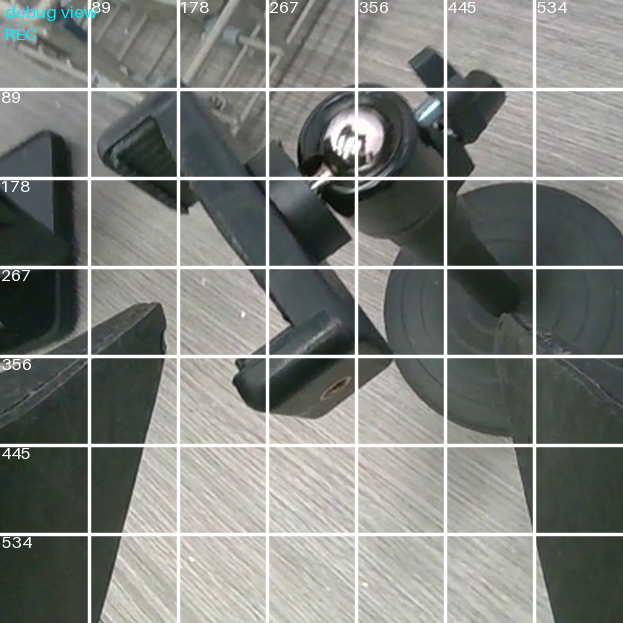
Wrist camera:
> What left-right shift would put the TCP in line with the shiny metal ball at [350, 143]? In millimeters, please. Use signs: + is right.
5
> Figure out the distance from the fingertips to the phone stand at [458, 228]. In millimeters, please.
49
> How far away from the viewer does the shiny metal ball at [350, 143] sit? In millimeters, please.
131
